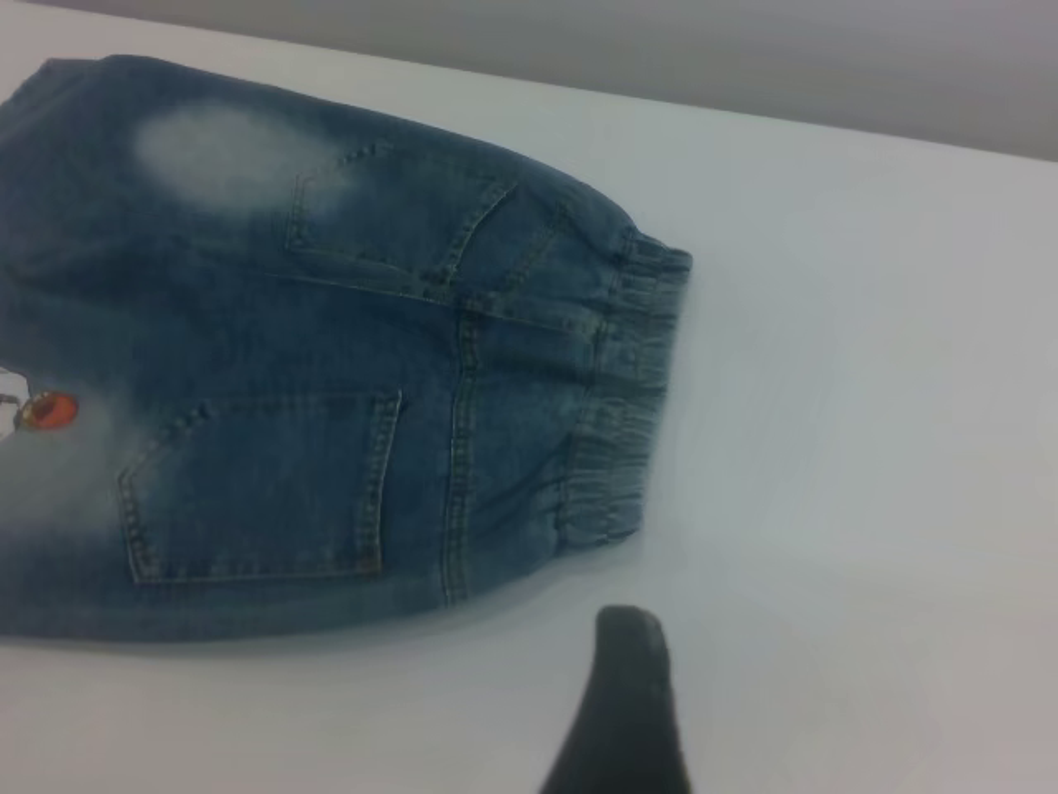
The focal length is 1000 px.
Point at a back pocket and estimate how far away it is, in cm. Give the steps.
Location: (252, 488)
Endpoints: (120, 494), (382, 482)
Apparent span = √((382 - 120)² + (494 - 482)²) = 262 px
Physical span ≈ 12.4 cm
Distance from the camera = focal length × physical span / apparent span = 1000 × 12.4 / 262 = 47.3 cm
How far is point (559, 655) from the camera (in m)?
0.44
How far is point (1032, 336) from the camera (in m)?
0.55
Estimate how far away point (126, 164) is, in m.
0.63
